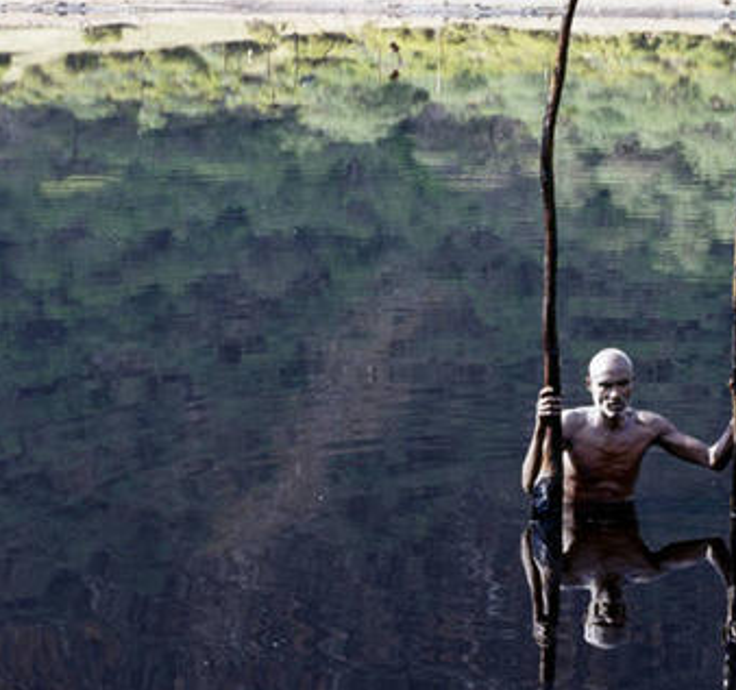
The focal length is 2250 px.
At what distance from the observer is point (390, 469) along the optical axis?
14315mm

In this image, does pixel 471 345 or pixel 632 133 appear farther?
pixel 632 133

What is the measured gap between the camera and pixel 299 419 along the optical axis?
1567 cm

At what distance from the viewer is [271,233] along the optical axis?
2485cm

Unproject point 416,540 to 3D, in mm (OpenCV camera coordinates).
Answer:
(276, 1108, 12693)

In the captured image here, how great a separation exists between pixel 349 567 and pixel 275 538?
72 centimetres

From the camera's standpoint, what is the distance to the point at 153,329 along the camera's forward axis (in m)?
19.3

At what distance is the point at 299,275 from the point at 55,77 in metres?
24.0

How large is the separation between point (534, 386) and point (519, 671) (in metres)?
6.26

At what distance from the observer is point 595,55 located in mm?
51511

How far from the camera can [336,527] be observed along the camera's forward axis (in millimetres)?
12958

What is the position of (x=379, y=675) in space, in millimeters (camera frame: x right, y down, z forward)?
(55, 1565, 10572)

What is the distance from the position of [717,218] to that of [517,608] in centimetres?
1473

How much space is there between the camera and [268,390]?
16752mm

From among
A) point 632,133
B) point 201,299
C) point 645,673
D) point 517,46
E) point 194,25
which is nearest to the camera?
point 645,673

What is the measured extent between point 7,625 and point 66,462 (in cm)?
336

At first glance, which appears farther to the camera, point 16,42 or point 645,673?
point 16,42

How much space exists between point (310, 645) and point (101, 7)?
5698 cm

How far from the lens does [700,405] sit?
16.0 metres

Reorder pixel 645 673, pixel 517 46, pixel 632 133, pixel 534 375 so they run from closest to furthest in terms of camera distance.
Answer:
pixel 645 673
pixel 534 375
pixel 632 133
pixel 517 46

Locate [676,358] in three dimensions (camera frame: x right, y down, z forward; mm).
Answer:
(2427, 100, 17685)

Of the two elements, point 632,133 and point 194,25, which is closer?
point 632,133

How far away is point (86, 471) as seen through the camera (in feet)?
47.6
